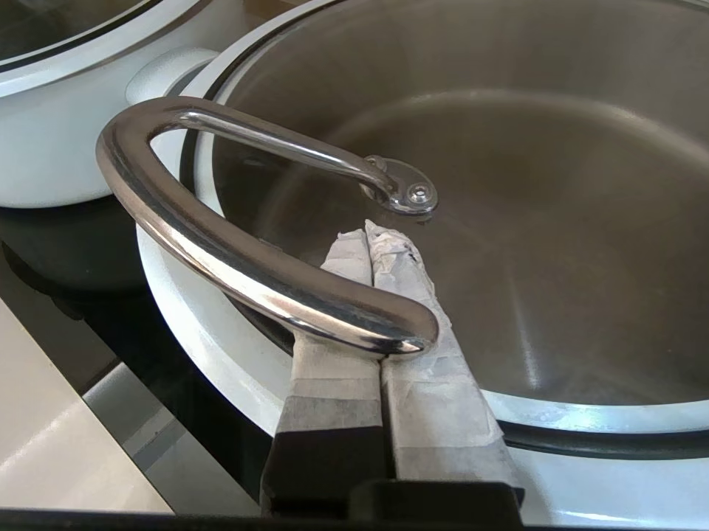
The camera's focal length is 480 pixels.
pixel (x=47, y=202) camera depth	37 centimeters
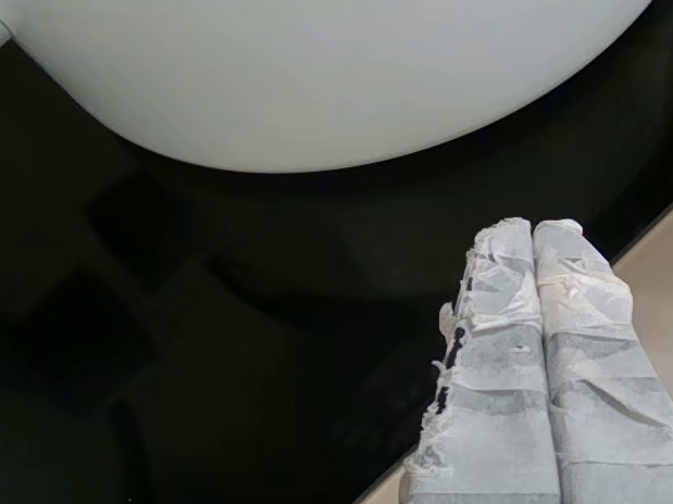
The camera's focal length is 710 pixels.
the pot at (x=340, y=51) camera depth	23 centimeters
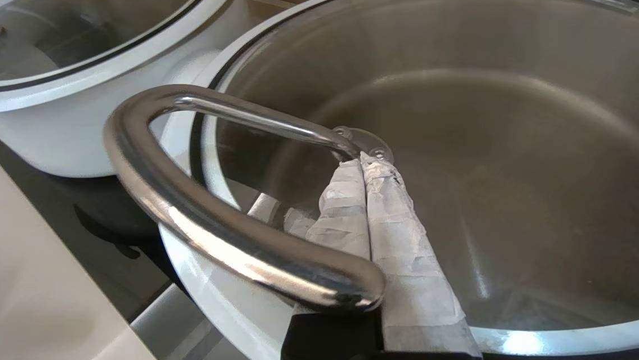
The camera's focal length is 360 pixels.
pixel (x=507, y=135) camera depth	29 centimeters
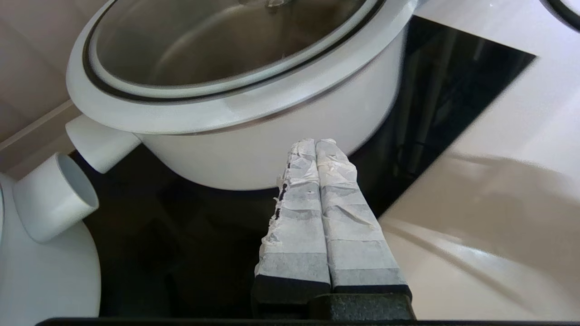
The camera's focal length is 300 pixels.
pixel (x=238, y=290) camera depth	26 centimeters
